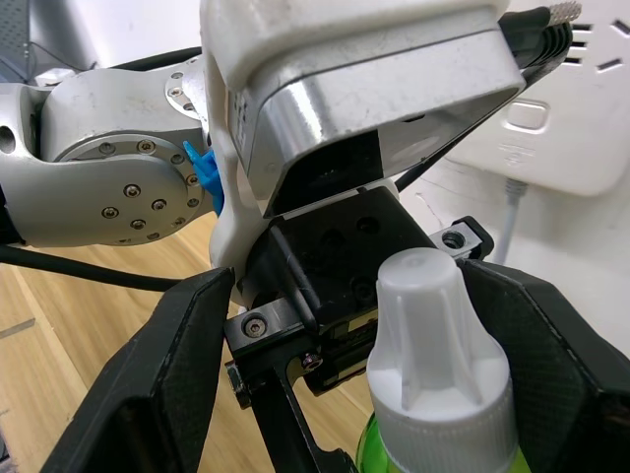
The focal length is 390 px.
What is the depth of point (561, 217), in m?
0.236
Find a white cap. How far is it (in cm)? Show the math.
Pixel: (432, 334)
Opposite edges: (366, 369), (506, 355)
Size in the image = √((506 − 366)² + (369 − 355)²) = 141 px
Actual size ≈ 2.7 cm
Distance = focal length × actual size ÷ size in the image = 390 × 2.7 ÷ 141 = 7.5 cm
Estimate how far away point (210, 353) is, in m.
0.084
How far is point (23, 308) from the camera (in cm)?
34.3
